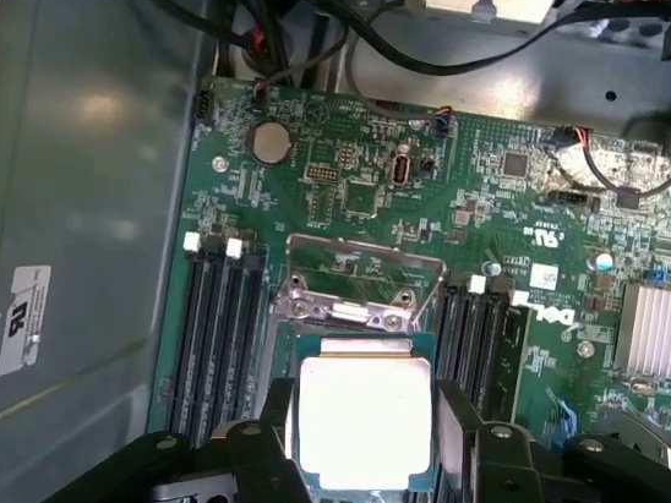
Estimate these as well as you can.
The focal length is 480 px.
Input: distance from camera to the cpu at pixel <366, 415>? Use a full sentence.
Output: By my estimate, the cpu at pixel <366, 415> is 137 millimeters from the camera.
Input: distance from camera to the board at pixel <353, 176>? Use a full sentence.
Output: By my estimate, the board at pixel <353, 176> is 242 millimeters from the camera.
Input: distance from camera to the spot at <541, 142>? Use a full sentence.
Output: By my estimate, the spot at <541, 142> is 240 millimeters from the camera.
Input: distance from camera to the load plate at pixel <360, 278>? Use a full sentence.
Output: By my estimate, the load plate at pixel <360, 278> is 243 millimeters from the camera.
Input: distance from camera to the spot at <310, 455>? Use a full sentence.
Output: By my estimate, the spot at <310, 455> is 137 millimeters from the camera.
